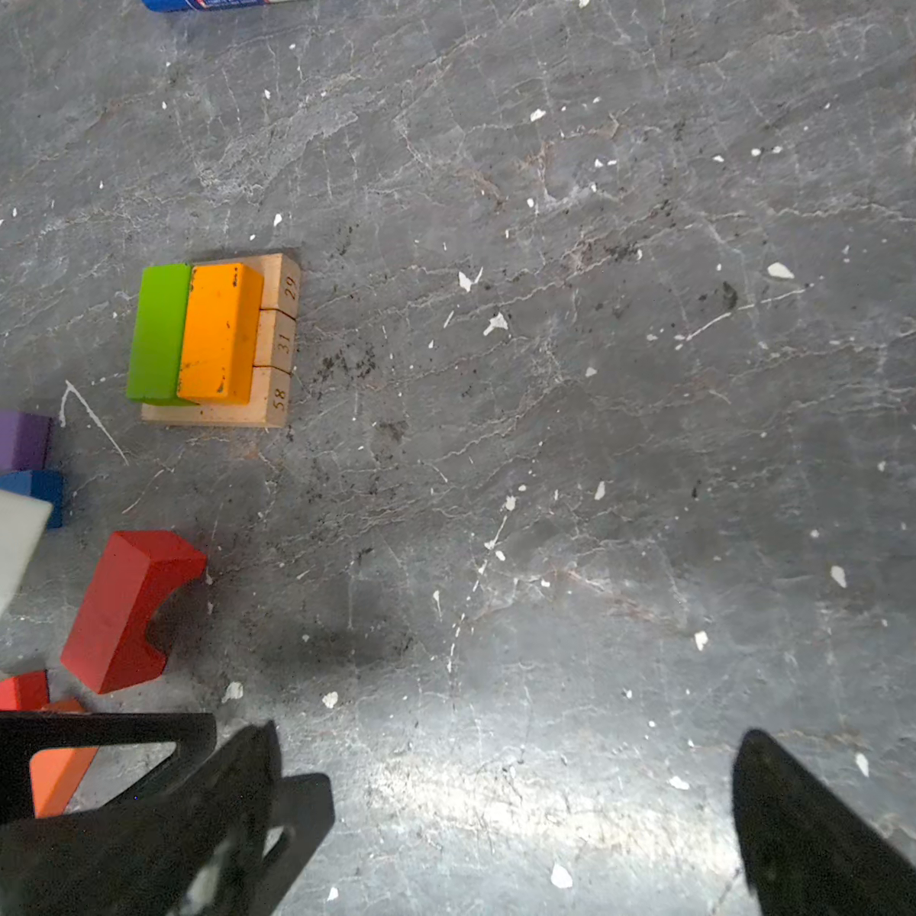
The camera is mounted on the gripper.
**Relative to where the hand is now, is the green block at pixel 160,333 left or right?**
left

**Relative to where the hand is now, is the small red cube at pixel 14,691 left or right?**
left

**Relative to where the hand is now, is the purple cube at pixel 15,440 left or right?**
left

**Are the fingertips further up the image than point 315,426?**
no

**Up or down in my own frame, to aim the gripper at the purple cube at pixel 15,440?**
down

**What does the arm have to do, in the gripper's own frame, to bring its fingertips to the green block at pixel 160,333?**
0.155 m left, then 0.028 m up, then 0.176 m forward

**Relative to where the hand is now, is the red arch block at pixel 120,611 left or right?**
left

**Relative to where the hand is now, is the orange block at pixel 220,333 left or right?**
left

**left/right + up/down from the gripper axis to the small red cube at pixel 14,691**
0.244 m left, then 0.128 m down

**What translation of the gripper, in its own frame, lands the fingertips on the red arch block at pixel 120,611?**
0.165 m left, then 0.071 m down, then 0.113 m forward

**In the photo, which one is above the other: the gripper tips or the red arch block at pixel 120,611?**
the red arch block at pixel 120,611

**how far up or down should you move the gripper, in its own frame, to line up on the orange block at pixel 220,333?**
0.031 m up

